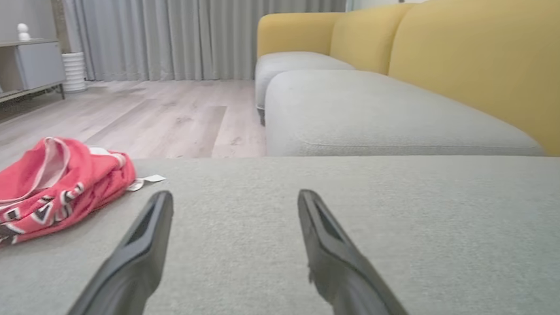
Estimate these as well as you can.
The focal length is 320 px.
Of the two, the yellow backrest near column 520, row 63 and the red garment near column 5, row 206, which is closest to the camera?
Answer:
red garment
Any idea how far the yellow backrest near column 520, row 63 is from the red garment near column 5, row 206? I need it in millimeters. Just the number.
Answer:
1115
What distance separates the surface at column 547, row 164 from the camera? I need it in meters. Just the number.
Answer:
0.502
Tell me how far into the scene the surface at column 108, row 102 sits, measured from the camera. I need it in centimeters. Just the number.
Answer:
249.3
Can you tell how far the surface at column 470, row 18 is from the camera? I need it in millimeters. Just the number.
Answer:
1119
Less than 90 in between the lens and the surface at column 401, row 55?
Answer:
Yes
